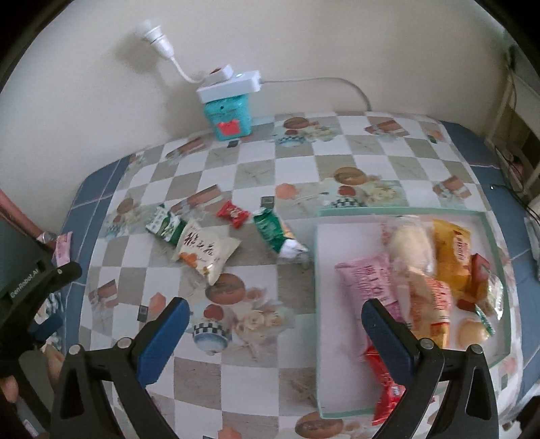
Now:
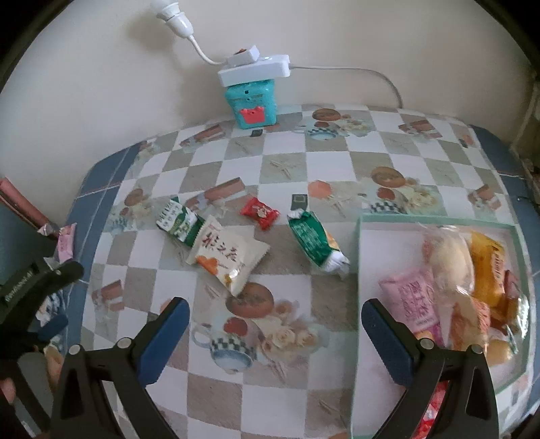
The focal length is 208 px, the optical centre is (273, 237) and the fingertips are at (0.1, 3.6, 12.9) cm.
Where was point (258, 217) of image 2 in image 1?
[231, 217]
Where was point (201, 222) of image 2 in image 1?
[184, 224]
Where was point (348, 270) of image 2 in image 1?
[308, 259]
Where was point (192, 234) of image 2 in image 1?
[176, 234]
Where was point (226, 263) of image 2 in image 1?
[204, 257]
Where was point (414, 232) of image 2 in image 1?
[372, 223]
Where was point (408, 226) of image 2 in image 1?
[367, 218]
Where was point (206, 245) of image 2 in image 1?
[188, 243]
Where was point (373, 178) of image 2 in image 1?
[335, 177]
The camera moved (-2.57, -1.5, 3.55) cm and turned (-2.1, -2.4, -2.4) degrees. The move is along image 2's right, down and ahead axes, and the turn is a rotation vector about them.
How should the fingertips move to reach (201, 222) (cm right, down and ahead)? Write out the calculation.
Match in image 1: (184, 224)
Lens distortion: small
Corrected for the turn = (184, 224) rotated by (2.1, 2.4, 2.4) degrees = (195, 213)
Disparity in y = 213 - 222 = -9 px, too small to triangulate
Depth: about 24.6 cm
Right of the camera: about -8.9 cm
Down from the camera: about -1.9 cm
Offset = (right, down, depth) - fingertips = (-8.9, -1.9, 24.6) - (0.1, 3.6, 12.9) = (-9.0, -5.5, 11.7) cm
If I closed now, would that point be between the fingertips? no
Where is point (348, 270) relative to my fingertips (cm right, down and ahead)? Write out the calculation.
Match in image 1: (308, 259)
Lens distortion: too large to triangulate
Depth: about 19.0 cm
Right of the camera: about 7.2 cm
Down from the camera: about 3.2 cm
Offset = (right, down, depth) - fingertips = (7.2, 3.2, 19.0) - (0.1, 3.6, 12.9) = (7.1, -0.4, 6.1) cm
If I closed now, would that point be between the fingertips? no
